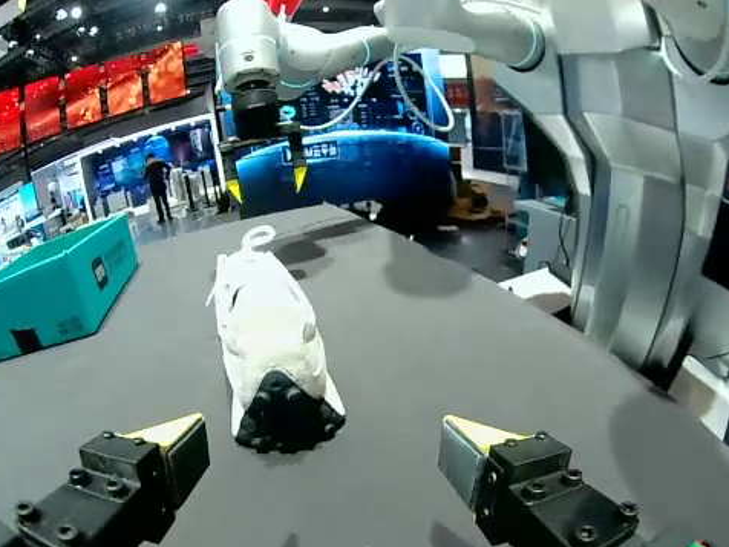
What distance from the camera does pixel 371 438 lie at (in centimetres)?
22.4

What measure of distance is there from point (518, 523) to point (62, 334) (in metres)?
0.597

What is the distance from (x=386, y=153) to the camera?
2.403 meters

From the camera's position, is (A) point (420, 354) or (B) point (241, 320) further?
(A) point (420, 354)

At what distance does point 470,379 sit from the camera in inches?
11.02

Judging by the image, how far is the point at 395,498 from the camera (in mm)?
173

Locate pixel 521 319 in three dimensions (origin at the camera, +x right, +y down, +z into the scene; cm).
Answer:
(19.8, 5.3, 37.0)

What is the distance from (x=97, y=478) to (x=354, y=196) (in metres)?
2.481

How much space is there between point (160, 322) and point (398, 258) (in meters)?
0.413

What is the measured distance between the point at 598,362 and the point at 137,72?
6.732m

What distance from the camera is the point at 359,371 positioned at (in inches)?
11.90

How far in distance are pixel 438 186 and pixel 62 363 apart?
2874 millimetres

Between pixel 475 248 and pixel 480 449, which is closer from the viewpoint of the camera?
pixel 480 449

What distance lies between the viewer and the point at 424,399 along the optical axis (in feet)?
0.856

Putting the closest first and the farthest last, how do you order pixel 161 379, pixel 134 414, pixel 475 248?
1. pixel 134 414
2. pixel 161 379
3. pixel 475 248

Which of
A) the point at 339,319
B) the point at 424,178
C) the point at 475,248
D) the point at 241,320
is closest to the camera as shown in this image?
the point at 241,320

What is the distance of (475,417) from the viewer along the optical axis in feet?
0.773

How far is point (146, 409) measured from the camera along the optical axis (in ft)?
0.799

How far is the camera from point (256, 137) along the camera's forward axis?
0.437 m

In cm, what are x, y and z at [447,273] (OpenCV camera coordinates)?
(13.3, -0.1, 50.8)

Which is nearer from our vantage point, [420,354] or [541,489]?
[541,489]

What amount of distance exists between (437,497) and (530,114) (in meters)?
0.669

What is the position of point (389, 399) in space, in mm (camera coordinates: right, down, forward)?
(23, 108, 265)
